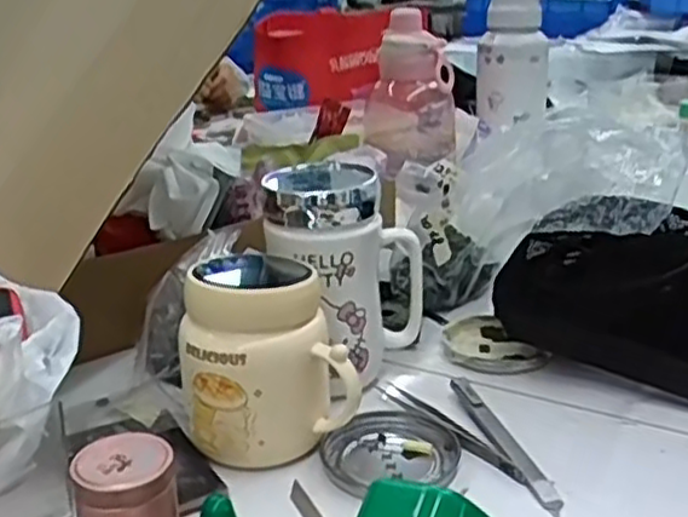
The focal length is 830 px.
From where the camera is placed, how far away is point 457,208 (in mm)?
743

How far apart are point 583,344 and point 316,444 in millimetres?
193

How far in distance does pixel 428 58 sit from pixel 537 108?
358 millimetres

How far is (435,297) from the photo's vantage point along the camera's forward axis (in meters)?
0.67

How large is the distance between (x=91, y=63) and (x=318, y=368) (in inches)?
10.89

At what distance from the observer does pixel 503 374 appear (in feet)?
1.88

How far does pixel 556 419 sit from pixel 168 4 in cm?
37.7

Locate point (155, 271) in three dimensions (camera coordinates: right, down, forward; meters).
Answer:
(-0.141, 0.010, 0.618)

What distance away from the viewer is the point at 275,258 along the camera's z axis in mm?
512

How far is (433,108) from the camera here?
0.92m

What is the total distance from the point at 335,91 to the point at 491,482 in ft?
2.51

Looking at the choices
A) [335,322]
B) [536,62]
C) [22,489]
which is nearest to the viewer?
[22,489]

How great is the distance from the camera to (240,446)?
461 mm

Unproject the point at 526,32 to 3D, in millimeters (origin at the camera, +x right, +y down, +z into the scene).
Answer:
(259, -321, 1170)

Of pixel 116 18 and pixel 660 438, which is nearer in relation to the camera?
pixel 660 438

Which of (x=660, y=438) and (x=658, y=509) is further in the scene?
(x=660, y=438)

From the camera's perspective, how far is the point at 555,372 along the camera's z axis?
571mm

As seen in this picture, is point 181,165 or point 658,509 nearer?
point 658,509

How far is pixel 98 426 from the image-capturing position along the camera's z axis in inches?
19.95

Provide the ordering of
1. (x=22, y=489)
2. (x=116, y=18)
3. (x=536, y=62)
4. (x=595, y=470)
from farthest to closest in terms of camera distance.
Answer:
(x=536, y=62), (x=116, y=18), (x=595, y=470), (x=22, y=489)

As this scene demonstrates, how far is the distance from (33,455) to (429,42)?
0.61 metres

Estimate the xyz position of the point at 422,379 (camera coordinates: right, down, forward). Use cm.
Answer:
(5.4, 8.3, 56.7)

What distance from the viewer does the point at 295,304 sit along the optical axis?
0.45 meters
